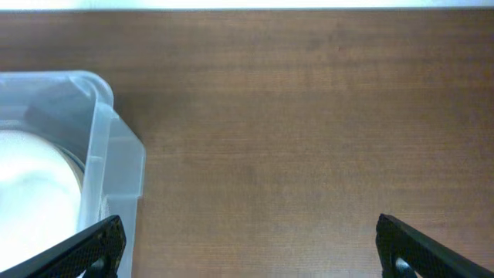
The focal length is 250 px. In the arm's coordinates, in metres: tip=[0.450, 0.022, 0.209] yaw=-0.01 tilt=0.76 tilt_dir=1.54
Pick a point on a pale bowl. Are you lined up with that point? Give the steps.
Pale bowl: pixel (31, 177)
Where the gripper would land if lowered straight down: (241, 226)
Error right in the picture ≈ -0.231 m
Error up in the picture ≈ 0.048 m
Picture right, in the arm's axes = (cos(yaw), sin(yaw)) = (cos(-0.01), sin(-0.01)) = (1.000, -0.010)
Picture up, in the arm's axes = (-sin(yaw), cos(yaw)) = (0.010, 1.000)
Move = error right * picture right + error up * picture up = -0.231 * (1.000, -0.010) + 0.048 * (0.010, 1.000) = (-0.231, 0.050) m
Target = tip + move = (0.450, 0.022) + (-0.231, 0.050) = (0.219, 0.072) m
Length of the move = sqrt((-0.231)^2 + 0.050^2) = 0.236 m
Lined up (within 0.02 m)? 0.236 >= 0.02, so no
